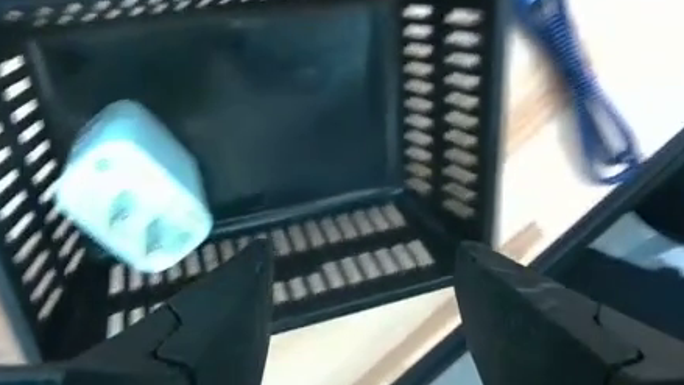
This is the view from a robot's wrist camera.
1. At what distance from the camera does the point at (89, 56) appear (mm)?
157
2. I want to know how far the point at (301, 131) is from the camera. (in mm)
192
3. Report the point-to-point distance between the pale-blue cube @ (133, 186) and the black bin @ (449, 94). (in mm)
104
